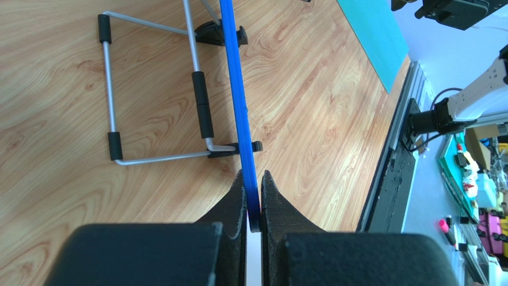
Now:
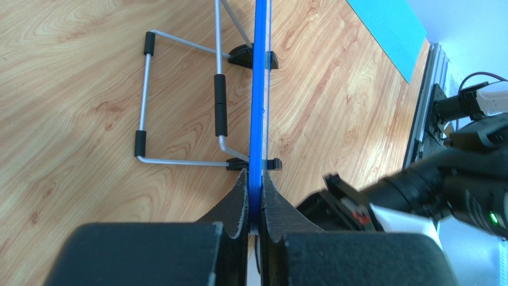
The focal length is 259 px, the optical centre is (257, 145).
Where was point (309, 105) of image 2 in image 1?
[294, 99]
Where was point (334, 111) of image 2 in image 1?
[318, 108]
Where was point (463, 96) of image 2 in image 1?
[435, 111]
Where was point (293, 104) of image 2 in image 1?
[279, 95]
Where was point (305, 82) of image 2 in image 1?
[293, 76]
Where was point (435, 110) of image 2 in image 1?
[409, 122]
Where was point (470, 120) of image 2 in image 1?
[437, 134]
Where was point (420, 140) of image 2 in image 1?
[393, 148]
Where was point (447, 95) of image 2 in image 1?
[421, 110]
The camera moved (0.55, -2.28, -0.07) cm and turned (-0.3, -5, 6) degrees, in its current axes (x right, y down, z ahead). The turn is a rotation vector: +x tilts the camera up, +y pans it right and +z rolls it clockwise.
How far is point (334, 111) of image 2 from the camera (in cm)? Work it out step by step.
Same point in image 1: (318, 108)
Lens distortion: small
Without the rotation = (318, 108) rotated by (0.3, 5, -6) degrees = (338, 98)
Parallax in y = 98 - 111 = -13 px
Pixels from centre = 98 - 145 = -47 px
Depth = (focal length * move down - pixels from centre * move ahead) / parallax = (259 * (-2.28) - (-47) * (-0.07)) / (-13) = (-590.52 - 3.29) / (-13) = -593.81 / (-13) = 45.7 cm
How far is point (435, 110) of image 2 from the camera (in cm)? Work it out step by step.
Same point in image 1: (409, 122)
Lens distortion: small
Without the rotation = (409, 122) rotated by (0.3, 5, -6) degrees = (438, 101)
Parallax in y = 101 - 110 = -9 px, too small to triangulate
Depth by eye ~ 68.7 cm
